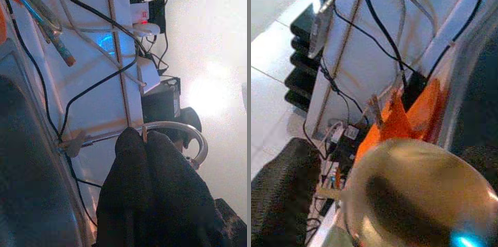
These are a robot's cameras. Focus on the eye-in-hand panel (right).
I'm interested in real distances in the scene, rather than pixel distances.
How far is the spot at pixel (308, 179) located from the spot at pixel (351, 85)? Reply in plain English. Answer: It comes to 0.640 metres.
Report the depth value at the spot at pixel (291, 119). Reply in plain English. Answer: It's about 1.002 metres away.
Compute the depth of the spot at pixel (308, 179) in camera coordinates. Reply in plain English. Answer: Approximately 0.083 metres.
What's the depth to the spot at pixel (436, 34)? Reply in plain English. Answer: Close to 0.530 metres.
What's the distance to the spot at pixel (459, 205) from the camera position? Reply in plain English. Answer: 0.078 metres or so.
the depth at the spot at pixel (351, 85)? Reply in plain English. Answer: 0.712 metres.
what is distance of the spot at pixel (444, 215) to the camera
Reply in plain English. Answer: About 0.077 metres from the camera.
